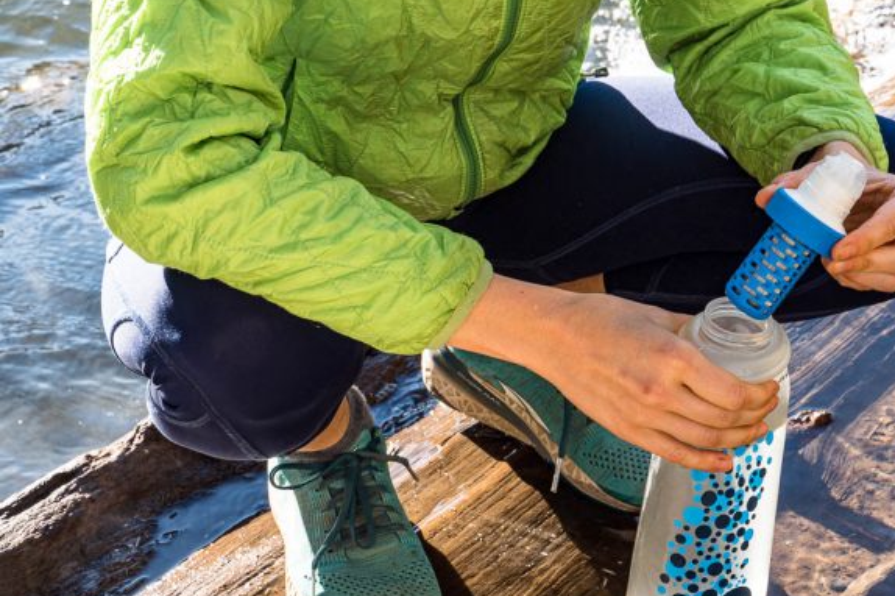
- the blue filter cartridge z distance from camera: 100 cm
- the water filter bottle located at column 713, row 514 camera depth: 117 cm
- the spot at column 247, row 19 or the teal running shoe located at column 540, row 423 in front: The spot at column 247, row 19
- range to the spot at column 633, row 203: 134 cm
